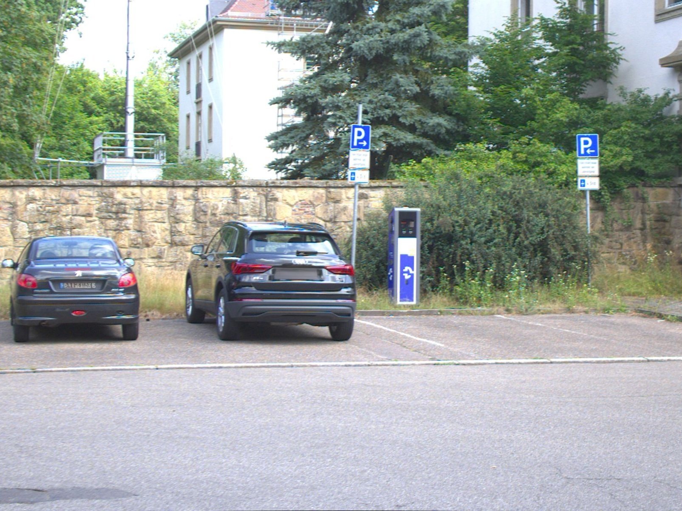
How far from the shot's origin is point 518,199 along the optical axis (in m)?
25.3

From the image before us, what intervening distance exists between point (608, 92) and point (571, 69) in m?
1.41

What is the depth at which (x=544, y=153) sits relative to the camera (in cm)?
2840

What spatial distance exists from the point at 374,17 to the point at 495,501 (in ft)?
75.2

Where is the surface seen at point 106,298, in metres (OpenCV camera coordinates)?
(-3.03, 0.56, 18.85)

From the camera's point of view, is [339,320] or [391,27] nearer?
[339,320]

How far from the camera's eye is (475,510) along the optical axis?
751 centimetres

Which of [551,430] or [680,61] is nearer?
[551,430]

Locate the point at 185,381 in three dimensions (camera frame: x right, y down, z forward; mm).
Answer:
(-1528, 1233, 14364)

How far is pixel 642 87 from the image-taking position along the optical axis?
32.2 meters

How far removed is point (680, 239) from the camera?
2929 centimetres

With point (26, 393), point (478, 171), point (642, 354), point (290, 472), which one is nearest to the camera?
point (290, 472)

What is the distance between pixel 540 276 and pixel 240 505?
18517 mm

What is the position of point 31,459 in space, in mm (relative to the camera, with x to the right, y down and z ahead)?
(-1877, 1230, 8863)

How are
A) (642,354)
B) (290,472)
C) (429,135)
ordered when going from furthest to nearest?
1. (429,135)
2. (642,354)
3. (290,472)

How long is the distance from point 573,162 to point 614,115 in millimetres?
2080

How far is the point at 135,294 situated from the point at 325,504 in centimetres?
1164

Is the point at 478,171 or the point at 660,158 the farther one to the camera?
the point at 660,158

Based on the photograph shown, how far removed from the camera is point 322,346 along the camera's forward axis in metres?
18.7

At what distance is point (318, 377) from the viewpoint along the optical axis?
14746 millimetres

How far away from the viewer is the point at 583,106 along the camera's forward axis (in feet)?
95.1

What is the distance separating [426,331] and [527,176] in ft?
19.7

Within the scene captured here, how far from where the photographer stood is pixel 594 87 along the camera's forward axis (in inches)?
1285
